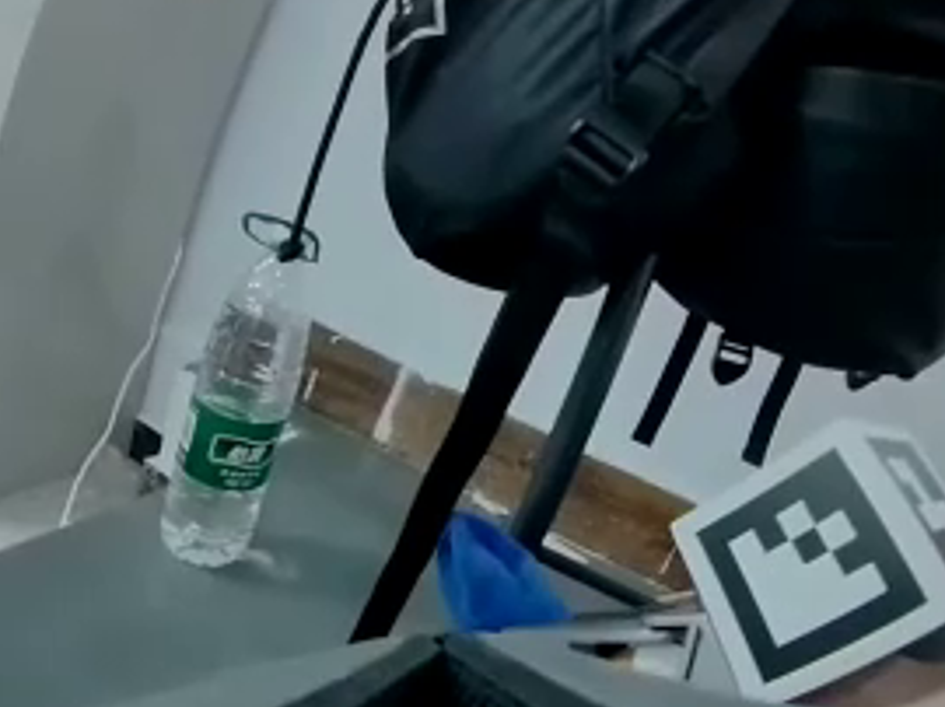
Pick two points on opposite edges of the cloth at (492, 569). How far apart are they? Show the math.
Physical size ≈ 5.3 cm
Opposite edges: (440, 575), (541, 564)
Size in pixels = √((541 − 440)² + (575 − 564)²) = 102 px
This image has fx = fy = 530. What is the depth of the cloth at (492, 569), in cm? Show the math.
Depth = focal length × physical size / size in pixels = 530 × 5.3 / 102 = 27.5 cm
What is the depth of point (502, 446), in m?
0.855
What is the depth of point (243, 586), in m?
0.469
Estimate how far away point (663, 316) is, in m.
0.777
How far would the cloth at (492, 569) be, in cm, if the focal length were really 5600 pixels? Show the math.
Depth = focal length × physical size / size in pixels = 5600 × 5.3 / 102 = 291.0 cm
